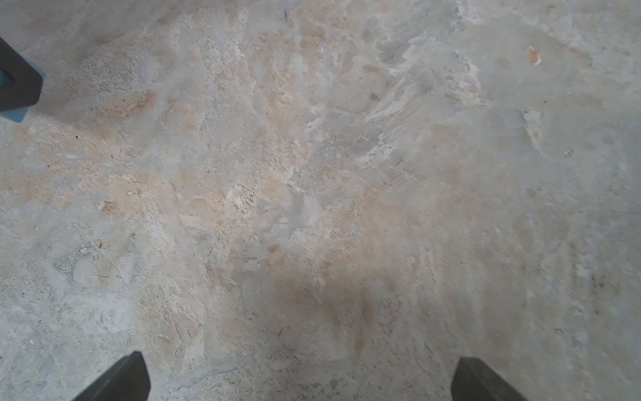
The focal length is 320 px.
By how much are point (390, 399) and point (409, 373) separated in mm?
13

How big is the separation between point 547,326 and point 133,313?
186mm

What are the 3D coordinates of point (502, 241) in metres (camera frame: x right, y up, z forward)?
(0.083, -0.017, 0.155)

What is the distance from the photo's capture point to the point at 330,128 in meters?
0.18

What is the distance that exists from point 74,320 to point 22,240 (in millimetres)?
56

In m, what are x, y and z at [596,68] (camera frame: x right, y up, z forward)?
(0.146, 0.066, 0.180)

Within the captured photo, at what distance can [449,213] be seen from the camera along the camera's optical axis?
0.525 ft

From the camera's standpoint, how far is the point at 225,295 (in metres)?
0.15

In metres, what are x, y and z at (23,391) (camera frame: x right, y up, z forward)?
(-0.140, -0.083, 0.143)

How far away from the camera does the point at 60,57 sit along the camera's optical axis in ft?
0.66

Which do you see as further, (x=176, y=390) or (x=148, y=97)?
(x=148, y=97)

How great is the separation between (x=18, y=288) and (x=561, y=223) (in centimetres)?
27.0

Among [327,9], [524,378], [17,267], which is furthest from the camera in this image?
[327,9]

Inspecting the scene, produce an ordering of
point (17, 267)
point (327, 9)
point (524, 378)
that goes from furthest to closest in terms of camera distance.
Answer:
point (327, 9), point (17, 267), point (524, 378)

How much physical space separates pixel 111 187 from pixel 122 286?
0.05 m

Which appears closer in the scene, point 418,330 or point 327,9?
point 418,330

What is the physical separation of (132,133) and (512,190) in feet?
0.68

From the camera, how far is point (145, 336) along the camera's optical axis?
148mm

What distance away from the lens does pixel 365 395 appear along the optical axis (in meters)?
0.14

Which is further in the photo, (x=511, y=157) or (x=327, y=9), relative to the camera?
(x=327, y=9)

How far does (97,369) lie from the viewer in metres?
0.14

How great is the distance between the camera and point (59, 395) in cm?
14.2

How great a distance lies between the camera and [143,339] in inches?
5.82
